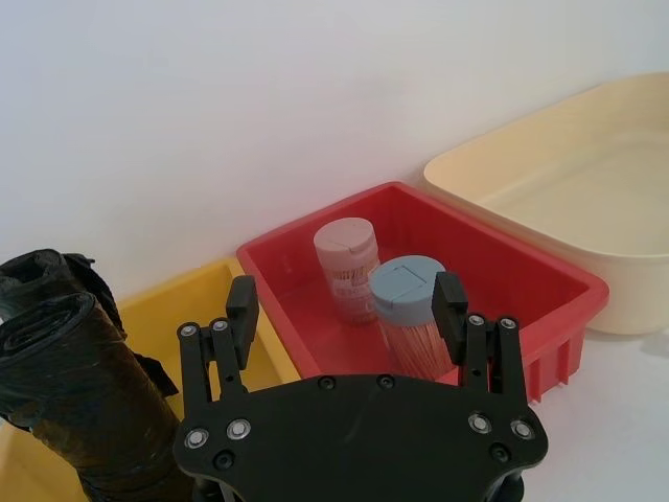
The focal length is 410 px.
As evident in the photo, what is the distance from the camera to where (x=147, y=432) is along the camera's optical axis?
0.198 meters

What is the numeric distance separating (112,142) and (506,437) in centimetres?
32.8

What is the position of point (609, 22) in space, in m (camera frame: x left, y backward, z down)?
(-0.348, -0.513, -0.289)

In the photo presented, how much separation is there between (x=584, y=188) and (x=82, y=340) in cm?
52.8

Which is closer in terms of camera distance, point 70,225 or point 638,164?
point 70,225

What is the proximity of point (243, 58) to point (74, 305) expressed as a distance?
0.249m

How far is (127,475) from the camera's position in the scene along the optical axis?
0.197m

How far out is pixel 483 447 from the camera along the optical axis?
100 millimetres

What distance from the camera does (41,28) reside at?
0.275m

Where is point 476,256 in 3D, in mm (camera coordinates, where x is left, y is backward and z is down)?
(-121, -348, 4)

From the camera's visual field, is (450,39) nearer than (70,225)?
No

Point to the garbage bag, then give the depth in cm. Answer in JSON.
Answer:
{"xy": [84, 396], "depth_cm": 17.2}

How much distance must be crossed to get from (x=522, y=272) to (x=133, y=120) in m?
0.317

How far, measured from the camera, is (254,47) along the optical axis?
0.342 m

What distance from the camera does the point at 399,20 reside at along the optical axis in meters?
0.391

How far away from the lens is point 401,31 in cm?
39.6

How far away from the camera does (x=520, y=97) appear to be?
0.495 meters

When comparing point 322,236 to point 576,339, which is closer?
point 576,339
